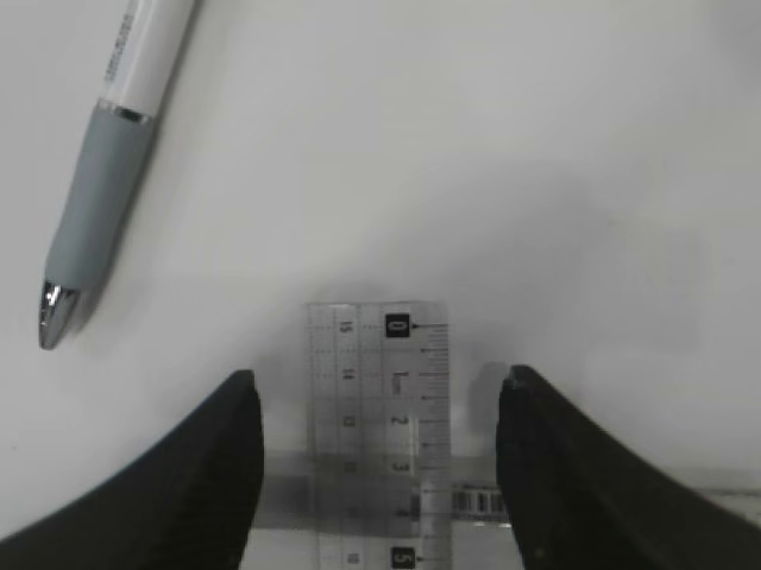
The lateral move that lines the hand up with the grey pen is 54 mm to the left.
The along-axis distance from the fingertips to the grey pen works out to 21 mm.
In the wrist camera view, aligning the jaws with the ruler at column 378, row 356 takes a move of 0 mm to the right and 4 mm up.
